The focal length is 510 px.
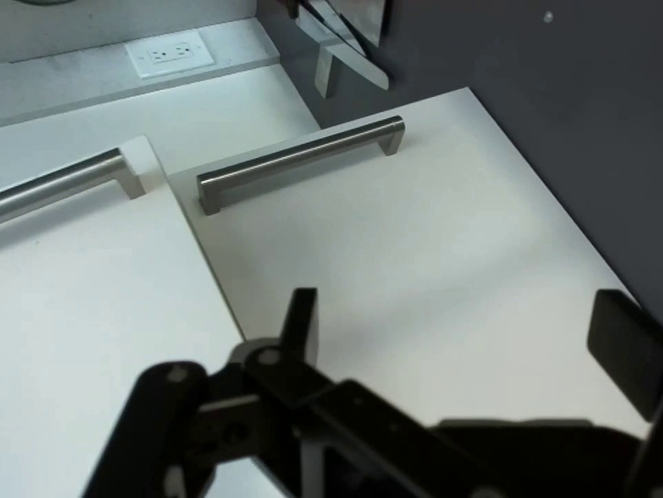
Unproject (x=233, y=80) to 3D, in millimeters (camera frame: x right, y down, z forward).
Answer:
(-169, -293, 891)

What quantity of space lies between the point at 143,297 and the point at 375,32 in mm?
420

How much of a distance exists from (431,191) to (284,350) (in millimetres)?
326

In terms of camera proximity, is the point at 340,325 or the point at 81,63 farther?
the point at 81,63

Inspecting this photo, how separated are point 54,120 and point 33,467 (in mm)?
651

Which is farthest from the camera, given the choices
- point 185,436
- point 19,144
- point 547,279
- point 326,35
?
point 19,144

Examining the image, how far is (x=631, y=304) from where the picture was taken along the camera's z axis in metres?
0.136

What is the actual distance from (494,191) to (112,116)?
0.642 m

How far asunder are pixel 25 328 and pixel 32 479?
0.305 ft

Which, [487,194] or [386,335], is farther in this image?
[487,194]

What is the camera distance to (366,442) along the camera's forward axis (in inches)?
3.21

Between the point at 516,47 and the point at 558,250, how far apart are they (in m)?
0.174

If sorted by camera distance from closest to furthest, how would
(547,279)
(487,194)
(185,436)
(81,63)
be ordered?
(185,436), (547,279), (487,194), (81,63)

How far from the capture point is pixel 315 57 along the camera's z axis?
0.782 meters

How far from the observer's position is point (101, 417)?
0.310 meters

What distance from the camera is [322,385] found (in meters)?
0.098

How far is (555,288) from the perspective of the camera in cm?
39.0

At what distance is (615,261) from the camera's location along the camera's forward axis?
401mm

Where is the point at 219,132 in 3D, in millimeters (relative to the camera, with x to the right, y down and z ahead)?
(-181, -190, 836)

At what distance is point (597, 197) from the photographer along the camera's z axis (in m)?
0.395

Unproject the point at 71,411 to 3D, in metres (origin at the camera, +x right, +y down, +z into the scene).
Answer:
(-0.155, 0.097, 0.311)

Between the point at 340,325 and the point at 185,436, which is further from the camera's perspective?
the point at 340,325

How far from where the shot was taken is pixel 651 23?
311 millimetres
